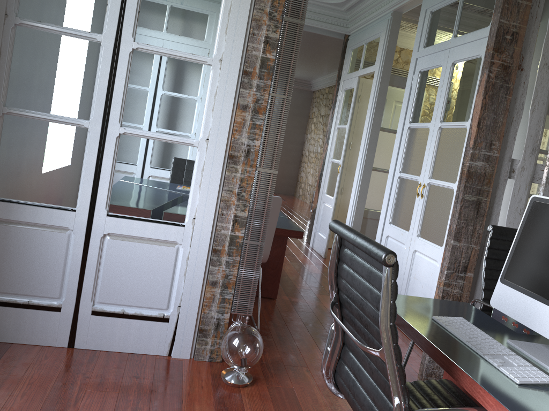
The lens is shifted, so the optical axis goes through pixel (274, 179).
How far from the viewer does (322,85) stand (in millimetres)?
11305

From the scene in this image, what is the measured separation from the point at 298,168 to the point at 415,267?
902 centimetres

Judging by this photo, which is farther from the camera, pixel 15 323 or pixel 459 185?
pixel 459 185

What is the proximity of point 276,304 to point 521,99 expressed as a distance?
2248mm

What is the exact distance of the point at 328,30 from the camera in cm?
629

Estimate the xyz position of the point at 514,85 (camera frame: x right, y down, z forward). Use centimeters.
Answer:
(137, -53, 270)

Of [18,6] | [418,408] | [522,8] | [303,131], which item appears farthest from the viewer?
[303,131]

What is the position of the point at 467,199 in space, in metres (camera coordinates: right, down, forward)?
(1.09, 0.12, 2.68)

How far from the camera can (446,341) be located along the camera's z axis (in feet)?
4.73

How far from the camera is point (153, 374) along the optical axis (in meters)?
2.36

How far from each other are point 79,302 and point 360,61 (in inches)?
166

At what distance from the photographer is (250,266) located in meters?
2.56

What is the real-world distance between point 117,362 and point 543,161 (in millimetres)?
5126

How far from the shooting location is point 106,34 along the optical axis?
7.70 feet

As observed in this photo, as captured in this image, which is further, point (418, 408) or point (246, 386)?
point (246, 386)

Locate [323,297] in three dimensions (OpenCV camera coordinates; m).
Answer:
(0.42, 1.03, 4.13)

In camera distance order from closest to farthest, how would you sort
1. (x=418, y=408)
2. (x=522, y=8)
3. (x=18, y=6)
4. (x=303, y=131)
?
(x=418, y=408) < (x=18, y=6) < (x=522, y=8) < (x=303, y=131)

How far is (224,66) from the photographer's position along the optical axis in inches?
96.7

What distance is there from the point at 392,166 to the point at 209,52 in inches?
90.5

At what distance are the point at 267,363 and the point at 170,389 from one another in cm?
64

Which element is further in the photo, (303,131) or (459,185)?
(303,131)

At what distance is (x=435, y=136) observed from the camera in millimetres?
3590

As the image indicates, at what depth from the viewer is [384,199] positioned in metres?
4.25
